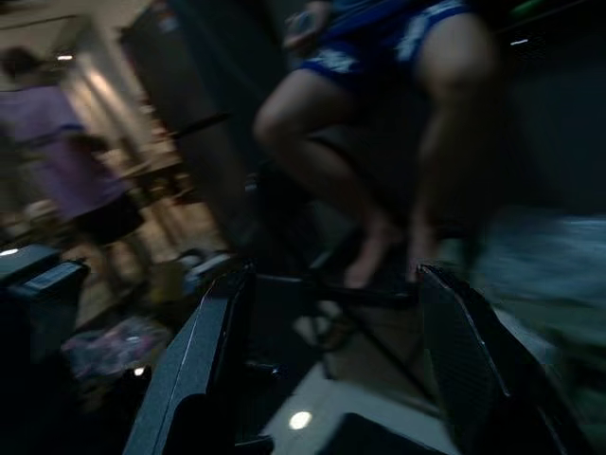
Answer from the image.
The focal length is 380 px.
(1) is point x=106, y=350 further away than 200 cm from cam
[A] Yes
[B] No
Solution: [B]
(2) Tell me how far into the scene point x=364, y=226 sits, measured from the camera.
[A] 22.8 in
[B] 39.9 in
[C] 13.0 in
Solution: [B]
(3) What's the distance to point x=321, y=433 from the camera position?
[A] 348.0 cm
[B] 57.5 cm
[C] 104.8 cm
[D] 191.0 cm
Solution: [C]
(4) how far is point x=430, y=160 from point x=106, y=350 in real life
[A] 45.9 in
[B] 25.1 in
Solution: [A]
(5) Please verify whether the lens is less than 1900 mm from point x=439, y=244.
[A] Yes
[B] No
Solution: [A]
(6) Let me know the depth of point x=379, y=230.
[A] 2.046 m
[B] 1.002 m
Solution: [B]
